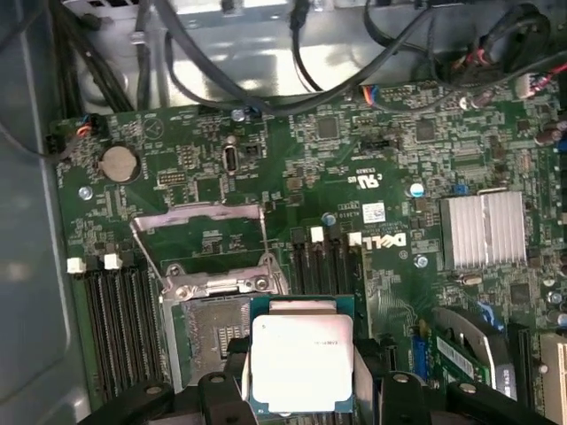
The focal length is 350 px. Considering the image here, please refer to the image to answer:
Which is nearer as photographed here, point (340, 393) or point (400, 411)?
point (400, 411)

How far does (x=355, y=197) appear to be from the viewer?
0.21m

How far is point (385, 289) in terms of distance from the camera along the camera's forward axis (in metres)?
0.22

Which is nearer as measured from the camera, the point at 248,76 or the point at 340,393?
the point at 340,393

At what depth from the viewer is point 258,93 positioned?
0.22m

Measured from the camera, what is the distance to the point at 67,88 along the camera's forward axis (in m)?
0.22

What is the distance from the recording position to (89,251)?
210mm

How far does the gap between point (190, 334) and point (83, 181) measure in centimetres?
11.2

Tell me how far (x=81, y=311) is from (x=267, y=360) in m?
0.14

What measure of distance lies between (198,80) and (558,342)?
27.2 cm

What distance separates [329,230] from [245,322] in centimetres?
7.6

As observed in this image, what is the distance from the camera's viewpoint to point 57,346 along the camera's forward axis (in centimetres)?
19.5

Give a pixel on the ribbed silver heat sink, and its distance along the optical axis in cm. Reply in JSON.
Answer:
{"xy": [482, 228], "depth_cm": 20.5}

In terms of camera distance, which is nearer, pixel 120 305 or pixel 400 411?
pixel 400 411

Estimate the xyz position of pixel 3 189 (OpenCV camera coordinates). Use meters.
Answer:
(-0.136, -0.013, 0.168)

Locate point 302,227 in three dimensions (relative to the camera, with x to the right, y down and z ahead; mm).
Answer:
(12, 6, 213)

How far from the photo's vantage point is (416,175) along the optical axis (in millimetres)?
213

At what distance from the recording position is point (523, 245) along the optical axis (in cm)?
20.4
